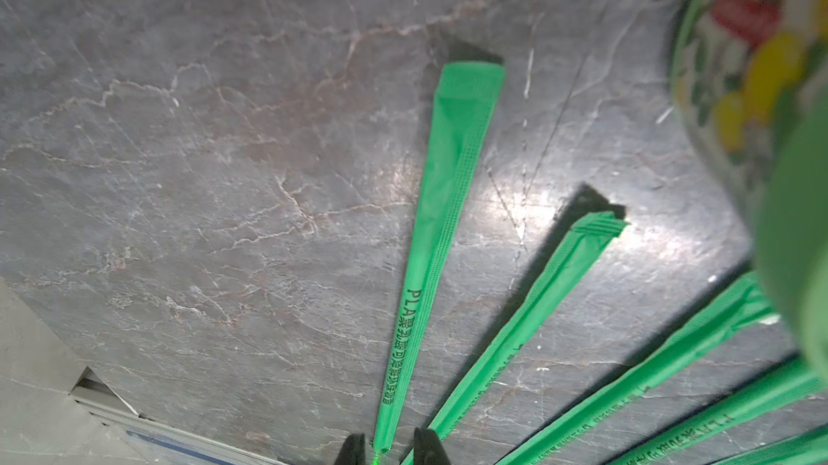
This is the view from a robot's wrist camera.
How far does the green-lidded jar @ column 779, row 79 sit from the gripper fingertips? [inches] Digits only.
3.9

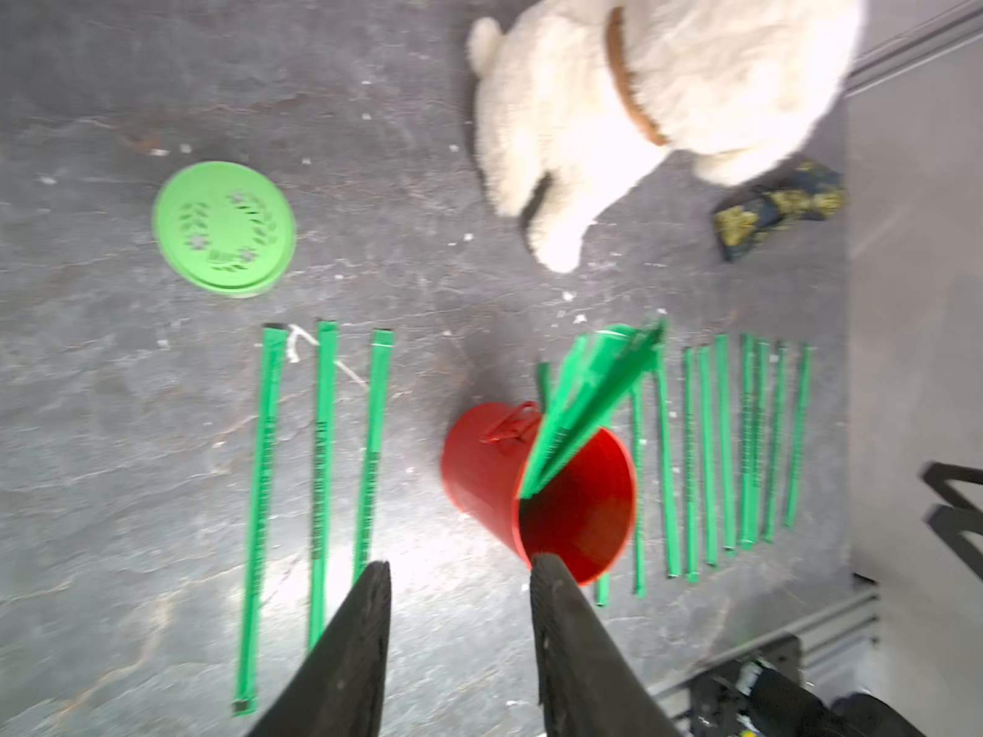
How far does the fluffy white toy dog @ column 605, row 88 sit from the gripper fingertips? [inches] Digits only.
11.0

